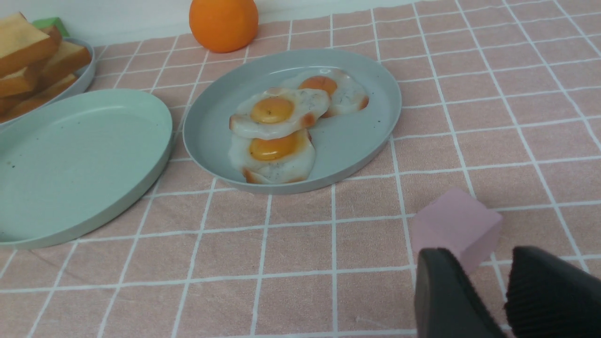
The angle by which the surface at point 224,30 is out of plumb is 5 degrees.
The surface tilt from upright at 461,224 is 90 degrees.
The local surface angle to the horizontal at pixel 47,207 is 1 degree.
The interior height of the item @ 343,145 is 16 millimeters.
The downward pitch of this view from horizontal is 43 degrees.
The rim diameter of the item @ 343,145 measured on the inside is 178 millimeters.
